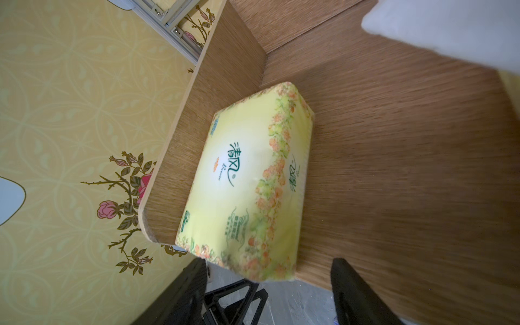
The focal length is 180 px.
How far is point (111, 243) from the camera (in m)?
0.51
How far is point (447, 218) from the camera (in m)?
0.10
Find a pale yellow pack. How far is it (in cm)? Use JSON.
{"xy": [241, 221], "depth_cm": 10.9}
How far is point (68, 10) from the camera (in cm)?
43.4
